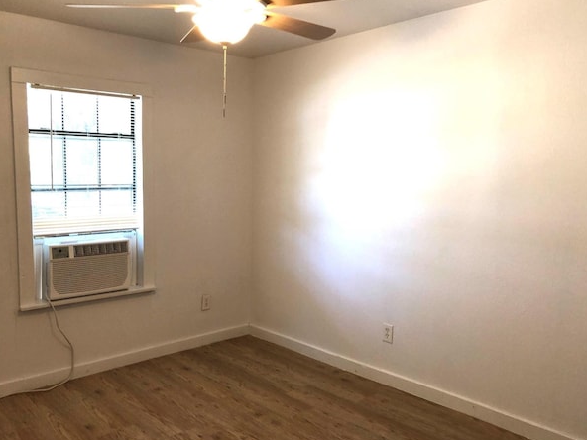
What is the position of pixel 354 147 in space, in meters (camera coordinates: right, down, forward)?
(0.42, -0.50, 3.45)

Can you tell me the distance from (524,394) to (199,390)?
191 cm

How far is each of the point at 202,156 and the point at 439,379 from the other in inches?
91.8

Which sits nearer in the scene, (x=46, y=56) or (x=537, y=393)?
(x=537, y=393)

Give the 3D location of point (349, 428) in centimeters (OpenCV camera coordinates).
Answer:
(31, 115, 280)

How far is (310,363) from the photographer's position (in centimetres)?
374

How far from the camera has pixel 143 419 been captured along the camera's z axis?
2.86 meters

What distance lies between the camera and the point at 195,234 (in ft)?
13.0

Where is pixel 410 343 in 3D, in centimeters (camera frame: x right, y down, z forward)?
(75, 78, 322)

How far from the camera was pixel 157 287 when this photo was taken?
3774 mm

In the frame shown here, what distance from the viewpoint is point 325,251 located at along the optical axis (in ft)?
12.2

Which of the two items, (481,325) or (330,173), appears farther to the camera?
(330,173)

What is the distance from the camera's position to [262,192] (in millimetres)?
4200

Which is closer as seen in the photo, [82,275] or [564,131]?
[564,131]

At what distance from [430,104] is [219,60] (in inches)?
69.9

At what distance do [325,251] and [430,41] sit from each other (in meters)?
1.59

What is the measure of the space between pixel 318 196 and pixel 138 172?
1.32 meters

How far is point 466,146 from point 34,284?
276 cm

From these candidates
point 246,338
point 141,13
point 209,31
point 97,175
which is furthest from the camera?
point 246,338

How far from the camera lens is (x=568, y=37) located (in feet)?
8.02

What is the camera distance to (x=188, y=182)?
3.88 meters

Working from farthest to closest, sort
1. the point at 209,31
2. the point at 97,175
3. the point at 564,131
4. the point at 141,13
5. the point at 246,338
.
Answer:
1. the point at 246,338
2. the point at 97,175
3. the point at 141,13
4. the point at 564,131
5. the point at 209,31

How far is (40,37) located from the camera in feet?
10.2
